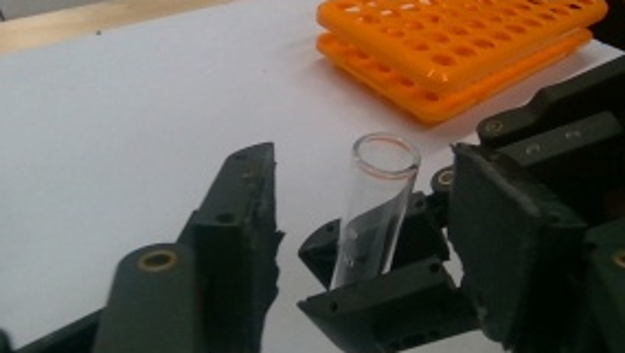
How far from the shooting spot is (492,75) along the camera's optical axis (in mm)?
342

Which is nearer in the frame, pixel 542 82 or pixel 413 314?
pixel 413 314

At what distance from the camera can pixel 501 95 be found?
0.370m

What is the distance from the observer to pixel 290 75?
363 mm

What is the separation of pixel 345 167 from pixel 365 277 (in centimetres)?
16.7

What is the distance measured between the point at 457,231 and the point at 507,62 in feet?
0.871

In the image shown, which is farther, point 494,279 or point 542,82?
point 542,82

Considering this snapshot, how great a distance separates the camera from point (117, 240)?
9.27 inches

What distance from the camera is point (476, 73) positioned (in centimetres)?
30.8

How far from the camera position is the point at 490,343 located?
21.1cm

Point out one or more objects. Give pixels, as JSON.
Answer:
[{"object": "clear glass test tube", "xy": [378, 185]}]

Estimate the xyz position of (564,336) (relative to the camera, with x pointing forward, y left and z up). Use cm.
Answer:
(7.6, -4.1, -2.6)

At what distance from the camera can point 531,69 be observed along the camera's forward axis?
37.2cm

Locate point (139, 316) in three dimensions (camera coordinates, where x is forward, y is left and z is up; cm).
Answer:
(6.1, 2.2, -1.8)

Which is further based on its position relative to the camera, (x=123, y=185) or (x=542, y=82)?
(x=542, y=82)

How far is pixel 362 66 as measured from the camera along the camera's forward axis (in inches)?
13.60

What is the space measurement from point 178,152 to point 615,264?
25.4 cm

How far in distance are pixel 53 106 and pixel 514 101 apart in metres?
0.328
